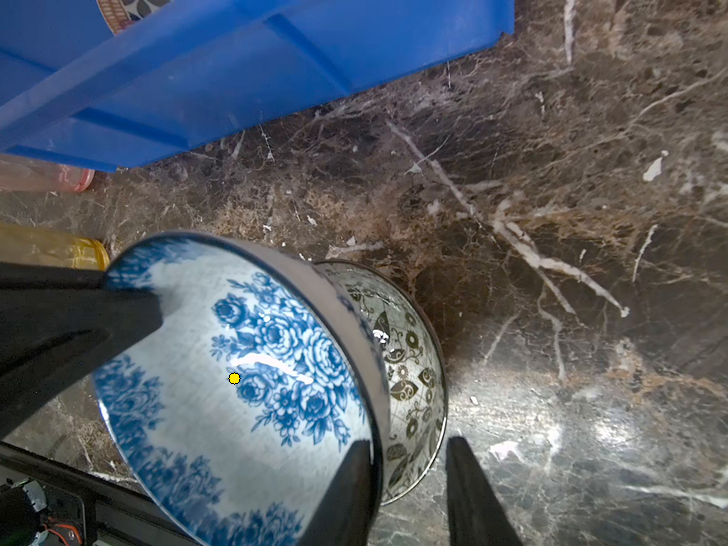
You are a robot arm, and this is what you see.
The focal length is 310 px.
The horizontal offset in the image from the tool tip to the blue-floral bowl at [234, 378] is 8 centimeters left.
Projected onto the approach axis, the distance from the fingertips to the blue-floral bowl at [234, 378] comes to 5 centimeters.
